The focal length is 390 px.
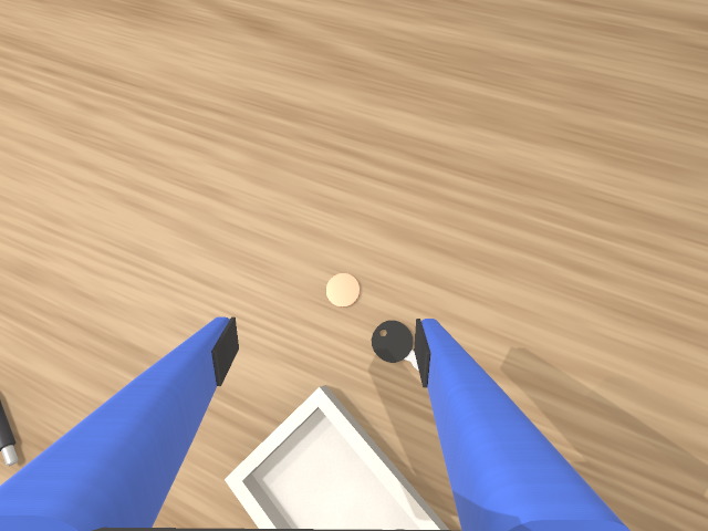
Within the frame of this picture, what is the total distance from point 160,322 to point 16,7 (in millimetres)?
303

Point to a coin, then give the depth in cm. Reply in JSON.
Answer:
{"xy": [343, 290], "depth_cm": 22.3}

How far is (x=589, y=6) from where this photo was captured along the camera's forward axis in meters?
0.242

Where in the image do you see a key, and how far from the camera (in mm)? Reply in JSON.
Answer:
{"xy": [394, 343], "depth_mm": 212}

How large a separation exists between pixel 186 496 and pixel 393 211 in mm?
196

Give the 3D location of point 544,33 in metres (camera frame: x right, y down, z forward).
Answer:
(0.119, -0.144, 0.243)

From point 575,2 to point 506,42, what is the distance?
5.0 centimetres

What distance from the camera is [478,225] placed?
222 millimetres

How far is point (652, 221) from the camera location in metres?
0.209

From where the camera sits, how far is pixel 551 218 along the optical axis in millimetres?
217

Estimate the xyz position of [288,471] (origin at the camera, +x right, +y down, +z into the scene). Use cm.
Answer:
(-3.5, 10.9, 20.5)

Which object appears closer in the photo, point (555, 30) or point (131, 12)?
point (555, 30)

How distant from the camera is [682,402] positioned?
0.618 ft

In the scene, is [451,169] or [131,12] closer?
[451,169]

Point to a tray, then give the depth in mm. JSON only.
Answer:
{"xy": [326, 476], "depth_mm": 202}

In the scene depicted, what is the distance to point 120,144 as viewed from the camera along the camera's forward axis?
0.272 meters

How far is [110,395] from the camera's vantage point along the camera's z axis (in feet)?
0.762

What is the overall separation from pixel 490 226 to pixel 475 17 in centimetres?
14.2

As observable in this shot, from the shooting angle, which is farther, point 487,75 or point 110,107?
point 110,107

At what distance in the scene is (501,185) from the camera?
0.225 meters
